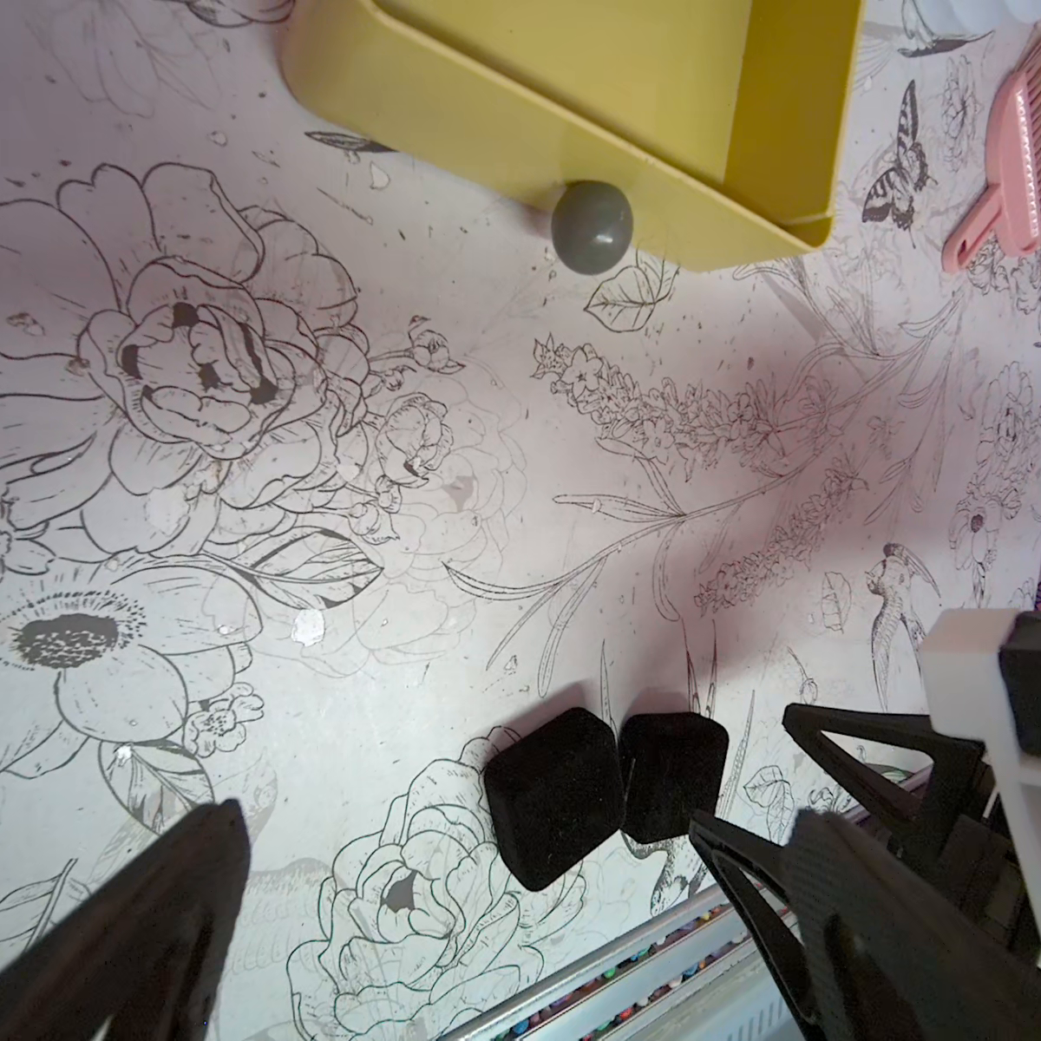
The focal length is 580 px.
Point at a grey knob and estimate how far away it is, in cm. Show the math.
Location: (591, 225)
Opposite edges: (551, 228), (632, 228)
Span in pixels = 632 - 551 = 81 px
Actual span ≈ 2.7 cm
Distance from the camera = focal length * actual span / span in pixels = 580 * 2.7 / 81 = 19.3 cm
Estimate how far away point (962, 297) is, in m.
0.42
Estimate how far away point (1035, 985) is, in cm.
6.0
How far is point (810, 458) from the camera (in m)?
0.35
